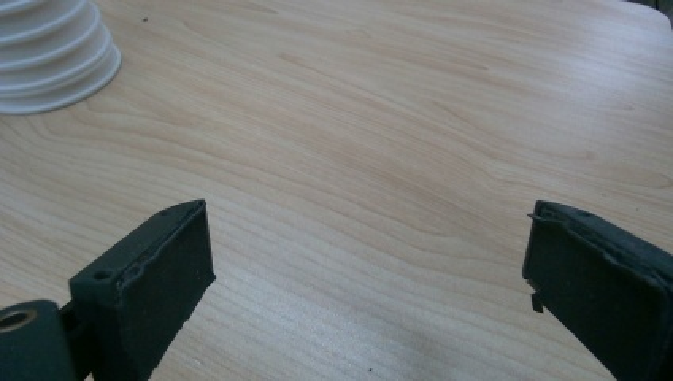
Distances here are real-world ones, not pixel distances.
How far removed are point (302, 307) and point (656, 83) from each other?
295 millimetres

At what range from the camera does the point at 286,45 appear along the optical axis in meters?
0.260

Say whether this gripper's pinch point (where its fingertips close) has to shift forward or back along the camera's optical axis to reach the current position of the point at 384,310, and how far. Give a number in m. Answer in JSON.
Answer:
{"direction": "forward", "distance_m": 0.032}

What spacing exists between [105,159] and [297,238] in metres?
0.117

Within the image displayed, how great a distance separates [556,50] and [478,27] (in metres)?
0.063

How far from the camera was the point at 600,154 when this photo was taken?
0.666 feet

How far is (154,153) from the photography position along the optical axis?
0.190 meters

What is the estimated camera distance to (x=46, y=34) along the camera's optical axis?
18.4cm

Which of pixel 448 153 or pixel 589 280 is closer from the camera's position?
pixel 589 280

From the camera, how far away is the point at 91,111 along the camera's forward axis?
20.8cm

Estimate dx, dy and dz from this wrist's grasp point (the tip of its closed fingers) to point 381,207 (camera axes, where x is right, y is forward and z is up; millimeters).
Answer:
(14, 62, -2)

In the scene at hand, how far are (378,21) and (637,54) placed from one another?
205mm

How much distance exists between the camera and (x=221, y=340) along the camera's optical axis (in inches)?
5.28

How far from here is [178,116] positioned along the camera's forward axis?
0.684 ft

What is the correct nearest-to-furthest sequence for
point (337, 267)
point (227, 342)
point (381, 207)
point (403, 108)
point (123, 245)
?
point (123, 245) → point (227, 342) → point (337, 267) → point (381, 207) → point (403, 108)

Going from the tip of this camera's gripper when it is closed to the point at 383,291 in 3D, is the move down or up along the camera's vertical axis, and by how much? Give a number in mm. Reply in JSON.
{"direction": "down", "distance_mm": 37}

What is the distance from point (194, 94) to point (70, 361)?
0.656 ft

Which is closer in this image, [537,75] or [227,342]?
[227,342]

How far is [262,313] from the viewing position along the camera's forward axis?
141mm

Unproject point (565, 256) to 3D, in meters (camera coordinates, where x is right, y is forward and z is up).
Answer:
(0.052, 0.077, -0.015)

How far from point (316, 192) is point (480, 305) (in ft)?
0.301

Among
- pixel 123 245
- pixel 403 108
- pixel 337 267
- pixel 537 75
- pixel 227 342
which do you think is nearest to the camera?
pixel 123 245

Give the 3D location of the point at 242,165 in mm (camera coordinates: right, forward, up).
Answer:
(-51, 187, 13)

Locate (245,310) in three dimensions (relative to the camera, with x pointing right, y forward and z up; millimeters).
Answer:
(-37, 142, -49)

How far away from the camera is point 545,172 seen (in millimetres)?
193

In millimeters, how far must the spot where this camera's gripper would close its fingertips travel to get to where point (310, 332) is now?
59
